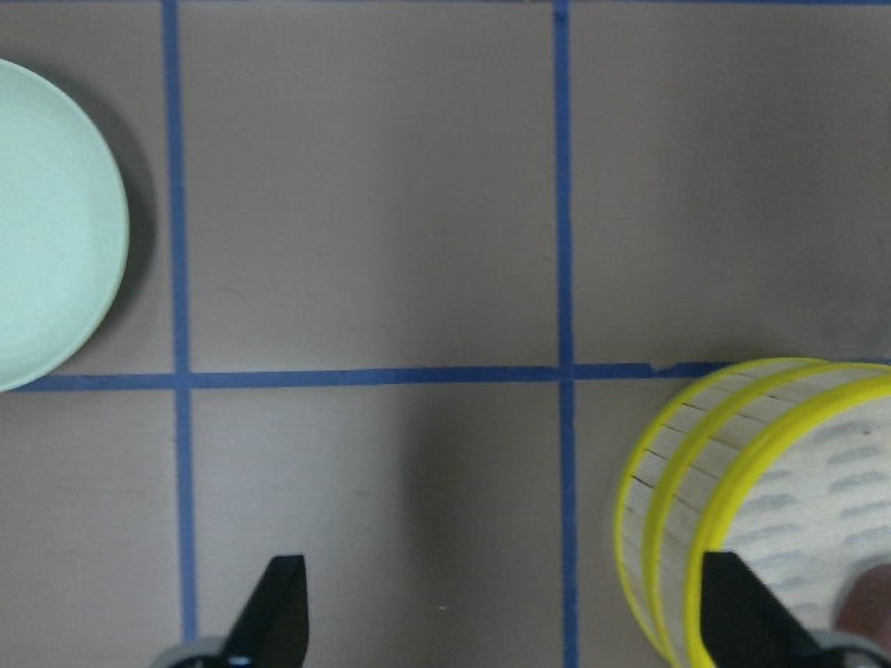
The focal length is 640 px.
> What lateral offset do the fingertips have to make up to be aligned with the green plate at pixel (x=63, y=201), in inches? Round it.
10 inches to the left
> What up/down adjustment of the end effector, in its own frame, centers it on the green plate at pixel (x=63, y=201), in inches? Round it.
5 inches up
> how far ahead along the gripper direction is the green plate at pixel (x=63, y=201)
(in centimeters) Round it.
approximately 25 centimeters
